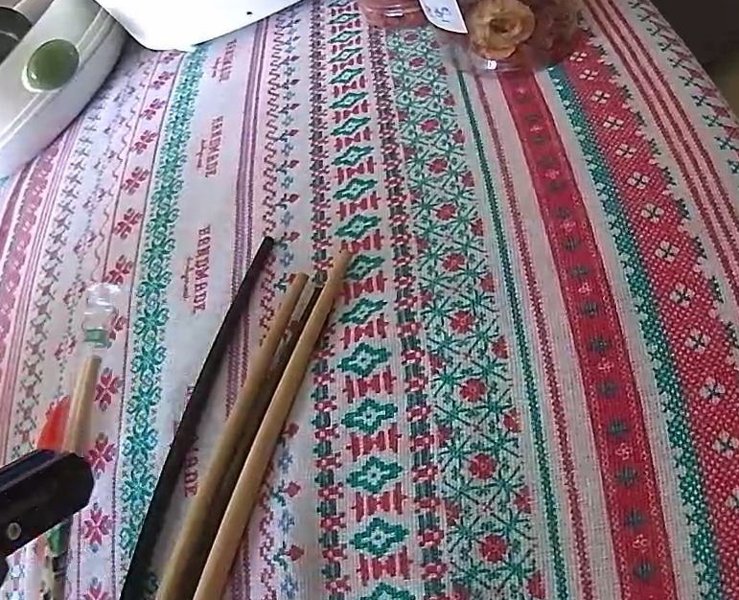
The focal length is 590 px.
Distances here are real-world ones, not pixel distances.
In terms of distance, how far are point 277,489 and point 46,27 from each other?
32.4 centimetres

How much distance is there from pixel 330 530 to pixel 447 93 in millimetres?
167

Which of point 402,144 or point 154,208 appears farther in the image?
point 154,208

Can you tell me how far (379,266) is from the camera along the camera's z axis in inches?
7.60

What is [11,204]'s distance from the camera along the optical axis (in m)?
0.343

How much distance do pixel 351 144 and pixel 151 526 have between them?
0.517ft

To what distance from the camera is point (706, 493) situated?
0.389 feet

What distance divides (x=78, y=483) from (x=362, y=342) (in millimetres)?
96

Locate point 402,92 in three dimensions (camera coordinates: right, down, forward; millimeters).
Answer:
(11, -87, 234)

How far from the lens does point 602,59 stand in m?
0.205

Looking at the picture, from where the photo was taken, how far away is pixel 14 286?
29.3 cm

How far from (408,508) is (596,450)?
0.169 ft

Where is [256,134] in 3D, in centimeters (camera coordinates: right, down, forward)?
(-5.0, -7.6, 25.6)

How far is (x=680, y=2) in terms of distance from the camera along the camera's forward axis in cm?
44.7

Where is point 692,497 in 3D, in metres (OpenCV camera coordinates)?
(0.077, 0.044, 0.120)

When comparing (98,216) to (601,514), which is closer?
(601,514)

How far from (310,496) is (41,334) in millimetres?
181

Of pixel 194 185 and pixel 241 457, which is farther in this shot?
pixel 194 185

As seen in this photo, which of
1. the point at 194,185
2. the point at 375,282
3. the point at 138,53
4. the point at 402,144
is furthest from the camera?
the point at 138,53

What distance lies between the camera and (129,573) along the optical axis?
0.172 metres

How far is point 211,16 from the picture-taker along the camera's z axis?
28.5 centimetres

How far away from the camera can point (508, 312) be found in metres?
0.166

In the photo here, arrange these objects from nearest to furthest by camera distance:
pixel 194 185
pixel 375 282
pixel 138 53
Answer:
pixel 375 282 < pixel 194 185 < pixel 138 53
